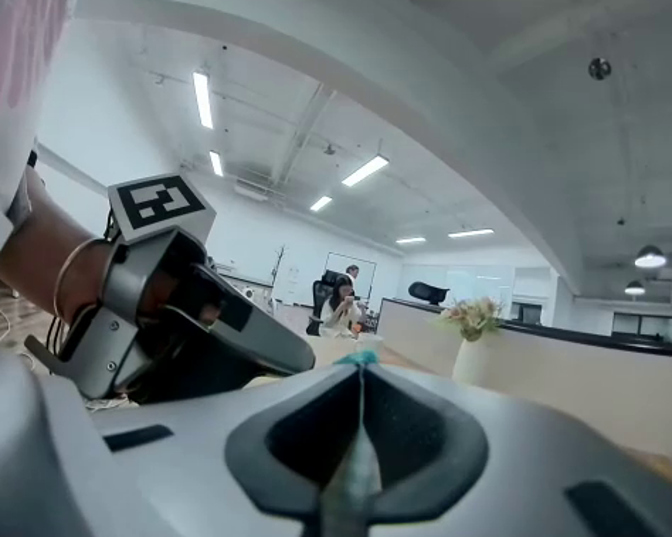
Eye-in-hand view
How far is pixel (292, 112) from where the picture was taken? In centimeters, please. Answer in JSON. Answer: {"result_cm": 283}
which one is more distant pixel (331, 311) or pixel (245, 315)
Answer in JSON. Answer: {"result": "pixel (331, 311)"}
From the camera, how far is pixel (335, 289)? In centimeters, please. Answer in JSON. Answer: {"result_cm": 216}
I want to know how far pixel (441, 193) is from the camera. In centimeters, please. Answer in JSON. Answer: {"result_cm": 381}
distance from pixel (292, 112) to pixel (441, 193)? In centimeters, please. Answer in JSON. Answer: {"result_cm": 312}
Is pixel (309, 94) or pixel (550, 306) the nearer one? Answer in JSON. Answer: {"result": "pixel (309, 94)"}
How far is pixel (331, 311) located from pixel (550, 306)? In centimeters, please. Answer in JSON. Answer: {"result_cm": 441}
How far apart, point to point, are pixel (245, 315) and pixel (335, 289)? In centimeters, please. Answer in JSON. Answer: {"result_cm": 204}
